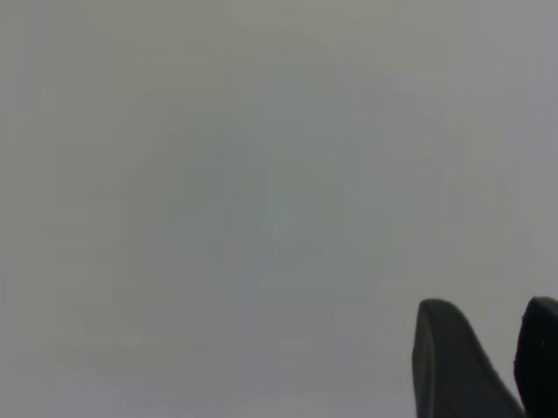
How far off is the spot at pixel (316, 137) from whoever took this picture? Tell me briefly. The depth is 365 mm.
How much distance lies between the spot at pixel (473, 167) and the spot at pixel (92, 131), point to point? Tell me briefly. approx 260 mm
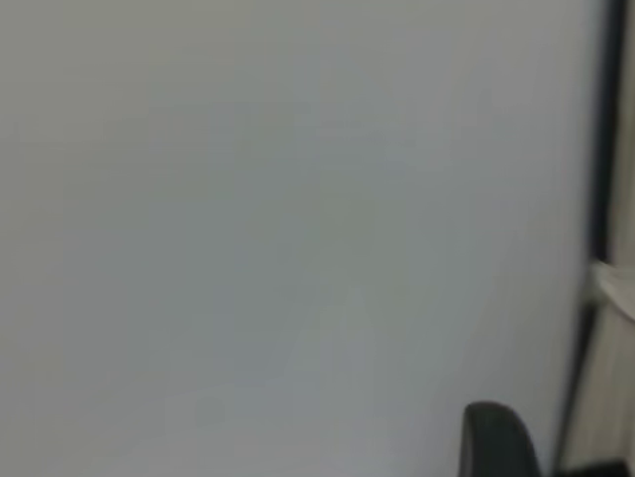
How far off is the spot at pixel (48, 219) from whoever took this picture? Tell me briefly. The depth is 654 mm.
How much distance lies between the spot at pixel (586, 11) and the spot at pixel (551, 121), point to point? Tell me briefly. approx 155 mm
